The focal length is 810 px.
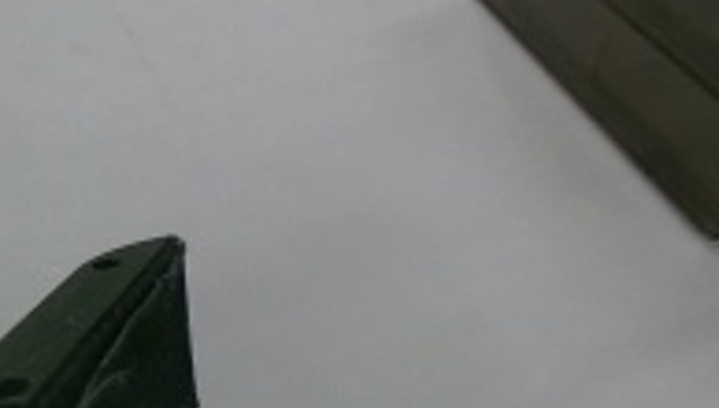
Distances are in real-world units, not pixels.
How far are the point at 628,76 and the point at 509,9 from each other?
5.7 centimetres

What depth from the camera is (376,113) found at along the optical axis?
9.06 inches

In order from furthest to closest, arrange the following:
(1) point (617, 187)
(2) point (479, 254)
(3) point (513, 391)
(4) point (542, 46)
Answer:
(4) point (542, 46)
(1) point (617, 187)
(2) point (479, 254)
(3) point (513, 391)

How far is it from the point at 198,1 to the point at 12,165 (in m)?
0.09

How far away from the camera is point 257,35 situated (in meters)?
0.25

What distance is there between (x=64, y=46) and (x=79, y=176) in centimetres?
5.5

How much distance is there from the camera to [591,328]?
0.599ft

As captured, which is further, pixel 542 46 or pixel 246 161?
pixel 542 46

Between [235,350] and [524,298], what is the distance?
0.07m

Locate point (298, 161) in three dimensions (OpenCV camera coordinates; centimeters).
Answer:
(-1.6, -1.1, 21.2)

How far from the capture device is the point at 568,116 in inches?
9.36

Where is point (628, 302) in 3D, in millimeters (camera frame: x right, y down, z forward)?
(65, 24, 189)

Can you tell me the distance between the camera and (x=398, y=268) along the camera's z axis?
0.621 ft

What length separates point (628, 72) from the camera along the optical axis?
22.3 centimetres

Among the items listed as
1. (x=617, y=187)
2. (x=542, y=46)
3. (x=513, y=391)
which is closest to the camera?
(x=513, y=391)

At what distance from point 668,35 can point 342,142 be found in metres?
0.09

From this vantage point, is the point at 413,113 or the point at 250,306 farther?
the point at 413,113

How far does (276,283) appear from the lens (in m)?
0.18

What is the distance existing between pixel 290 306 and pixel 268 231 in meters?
0.02

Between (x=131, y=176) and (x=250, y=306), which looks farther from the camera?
(x=131, y=176)

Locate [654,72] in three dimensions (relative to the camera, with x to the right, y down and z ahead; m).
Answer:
(0.079, -0.035, 0.213)

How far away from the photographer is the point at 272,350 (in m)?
0.17

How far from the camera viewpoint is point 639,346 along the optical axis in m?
0.18
